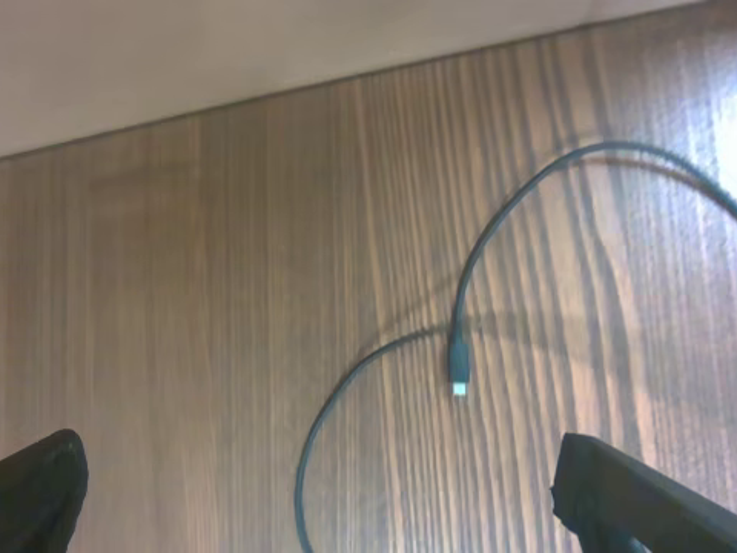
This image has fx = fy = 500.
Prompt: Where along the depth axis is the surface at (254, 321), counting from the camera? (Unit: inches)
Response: 13.3 in

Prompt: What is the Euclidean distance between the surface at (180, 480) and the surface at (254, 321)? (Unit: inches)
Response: 4.9 in

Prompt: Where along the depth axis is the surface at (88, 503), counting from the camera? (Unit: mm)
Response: 357 mm

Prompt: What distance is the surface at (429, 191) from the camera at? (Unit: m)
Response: 0.318 m

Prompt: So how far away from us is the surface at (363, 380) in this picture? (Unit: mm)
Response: 318 mm

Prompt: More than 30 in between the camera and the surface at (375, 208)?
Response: No

